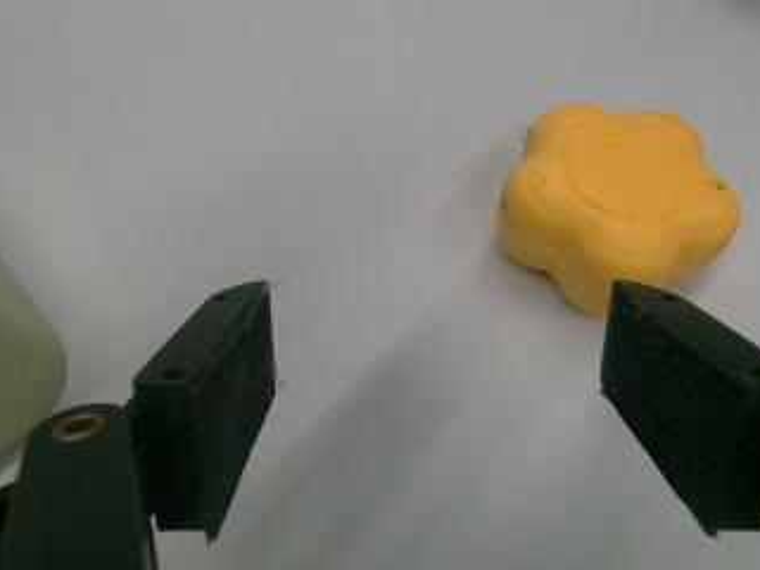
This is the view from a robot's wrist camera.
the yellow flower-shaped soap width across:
2.4 inches
